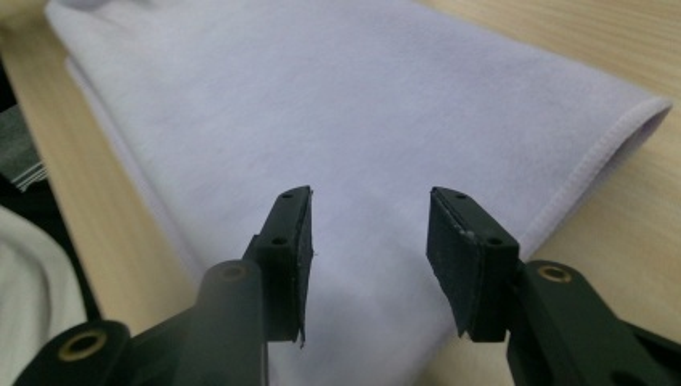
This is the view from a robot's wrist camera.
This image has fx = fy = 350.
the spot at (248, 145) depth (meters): 0.191
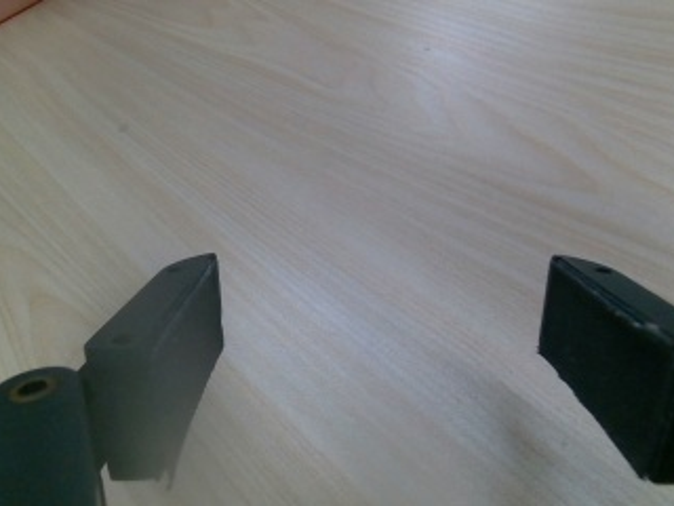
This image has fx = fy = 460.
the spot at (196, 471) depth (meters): 0.135
